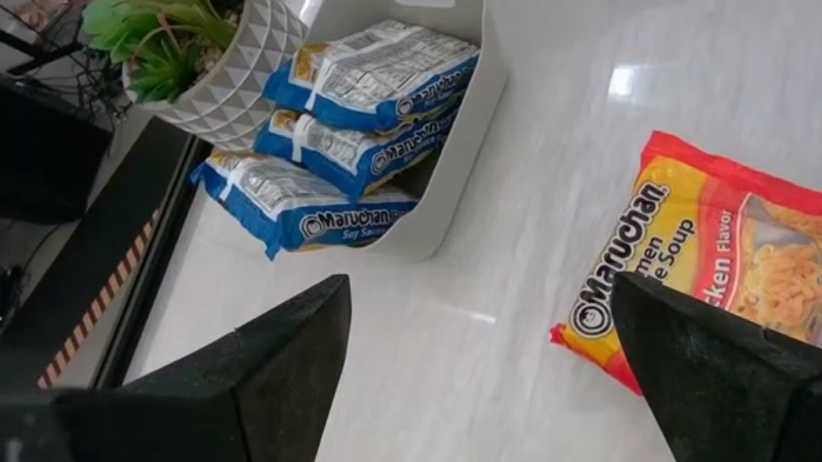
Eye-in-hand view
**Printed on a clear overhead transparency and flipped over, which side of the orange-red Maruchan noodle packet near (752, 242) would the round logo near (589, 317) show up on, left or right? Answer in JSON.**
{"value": "right"}

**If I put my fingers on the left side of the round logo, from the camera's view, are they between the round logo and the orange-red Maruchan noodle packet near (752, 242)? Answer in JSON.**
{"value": "no"}

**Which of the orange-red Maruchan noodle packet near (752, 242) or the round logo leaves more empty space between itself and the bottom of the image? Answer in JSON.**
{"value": "the orange-red Maruchan noodle packet"}

